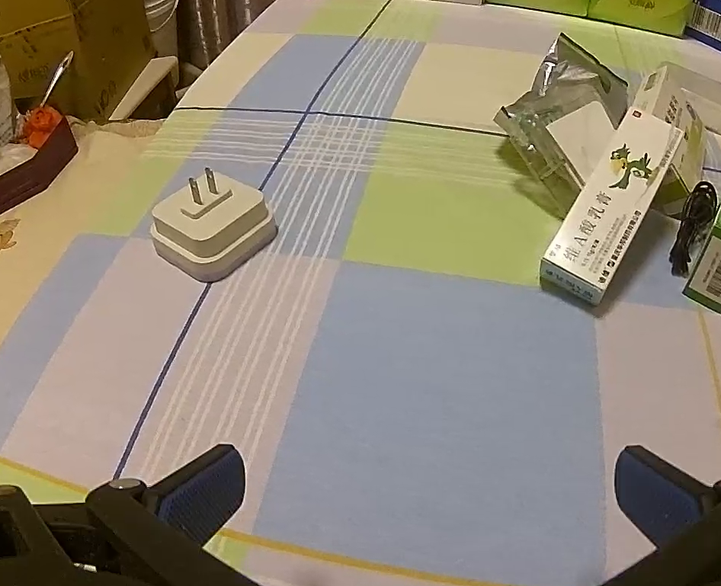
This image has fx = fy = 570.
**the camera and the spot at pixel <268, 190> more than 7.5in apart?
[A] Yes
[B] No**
A

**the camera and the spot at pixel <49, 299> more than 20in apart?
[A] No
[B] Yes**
A

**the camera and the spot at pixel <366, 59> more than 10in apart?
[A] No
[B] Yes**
B

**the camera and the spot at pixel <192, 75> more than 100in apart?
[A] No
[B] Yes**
A

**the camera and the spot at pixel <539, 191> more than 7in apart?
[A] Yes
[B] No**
A

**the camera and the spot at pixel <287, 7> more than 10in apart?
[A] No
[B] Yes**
B

